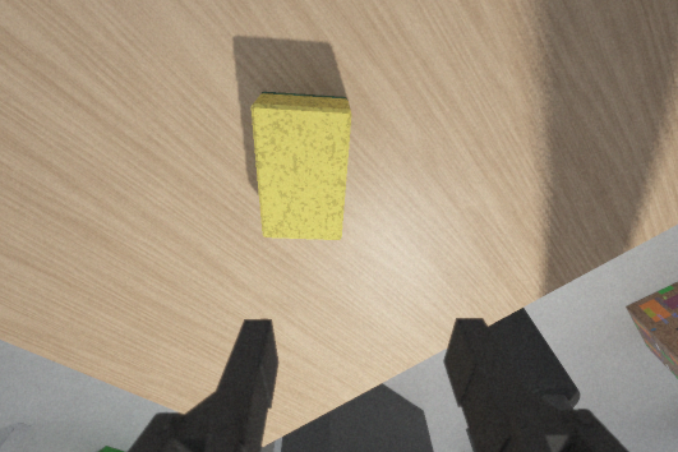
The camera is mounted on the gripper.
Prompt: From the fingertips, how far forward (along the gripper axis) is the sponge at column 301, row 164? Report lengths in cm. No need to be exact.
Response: Looking down the gripper's axis, the fingertips are behind the sponge at column 301, row 164 by 14 centimetres.

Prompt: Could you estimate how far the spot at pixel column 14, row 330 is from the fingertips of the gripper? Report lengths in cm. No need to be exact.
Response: From the end effector fingertips to the spot at pixel column 14, row 330 it is 43 centimetres.

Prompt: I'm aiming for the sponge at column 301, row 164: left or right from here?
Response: Aligning the TCP with the sponge at column 301, row 164 requires a shift to the left.

